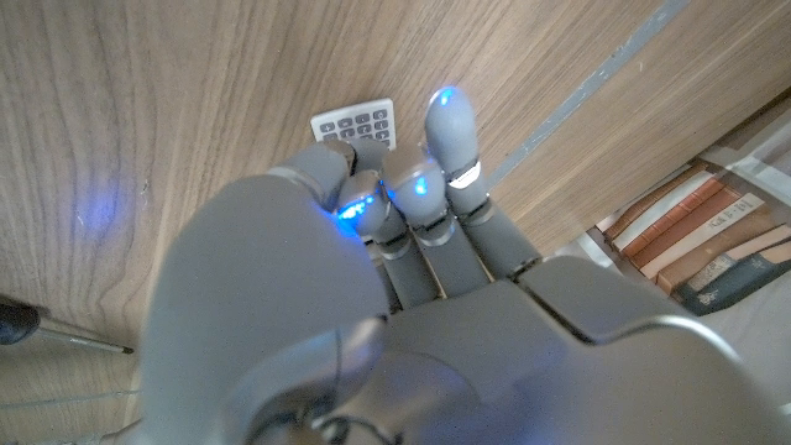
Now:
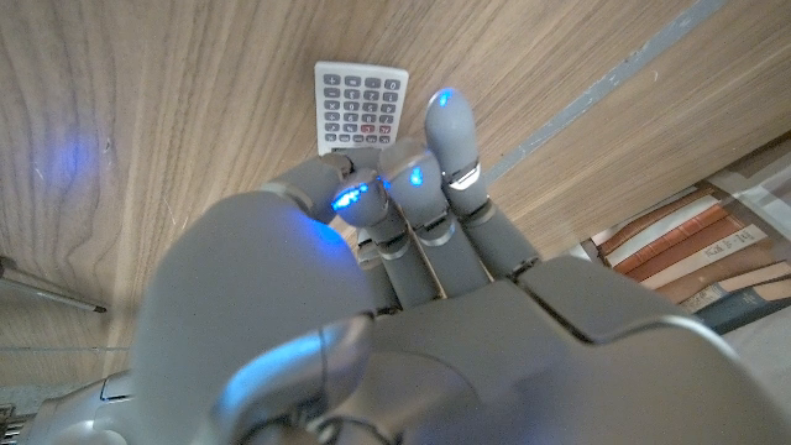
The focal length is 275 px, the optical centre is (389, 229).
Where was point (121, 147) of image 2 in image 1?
[157, 187]
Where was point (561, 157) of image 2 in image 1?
[561, 150]
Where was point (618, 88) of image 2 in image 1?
[608, 81]
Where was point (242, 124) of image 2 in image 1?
[268, 152]
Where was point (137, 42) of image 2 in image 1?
[178, 89]
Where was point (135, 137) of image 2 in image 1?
[170, 176]
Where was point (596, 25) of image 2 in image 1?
[583, 28]
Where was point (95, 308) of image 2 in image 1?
[123, 349]
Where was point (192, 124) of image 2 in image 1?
[222, 157]
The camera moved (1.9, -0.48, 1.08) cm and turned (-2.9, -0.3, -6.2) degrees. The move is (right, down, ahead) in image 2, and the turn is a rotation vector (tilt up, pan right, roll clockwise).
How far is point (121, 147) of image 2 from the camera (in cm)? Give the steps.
Same point in image 1: (157, 187)
Lens distortion: small
With the camera's turn undone = (157, 187) rotated by (2.9, 0.3, 6.2) degrees = (164, 148)
Disparity in x = 164 - 121 = 43 px
Pixels from centre = 164 - 389 = -225 px
Depth = (focal length * move right - pixels from centre * move ahead) / disparity = (275 * 1.9 - (-225) * 1.08) / 43 = (522.5 - (-243)) / 43 = 765.5 / 43 = 17.8 cm
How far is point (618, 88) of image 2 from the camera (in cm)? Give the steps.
Same point in image 1: (608, 81)
Lens distortion: small, but non-square pixels can throw off triangulation
Depth by eye ≈ 21.1 cm
